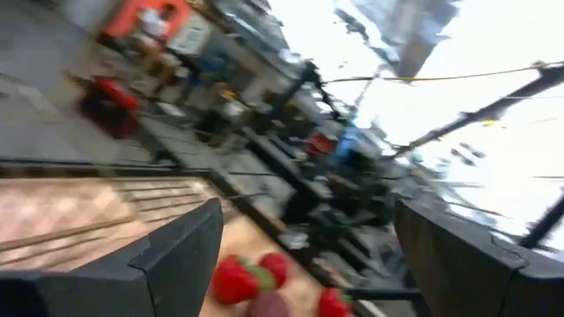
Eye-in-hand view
Give me the range from the camera to pixel (441,45).
a) 45.9 ft b) 10.8 ft c) 22.3 ft d) 5.2 ft
b) 10.8 ft
Depth reading at pixel (502,152)?
a) 1.5 ft b) 10.7 ft c) 5.5 ft d) 2.9 ft
b) 10.7 ft
Depth difference? pixel (162,96) vs. pixel (542,54).
a) 3.0 ft b) 1.5 ft c) 2.1 ft d) 4.3 ft
d) 4.3 ft
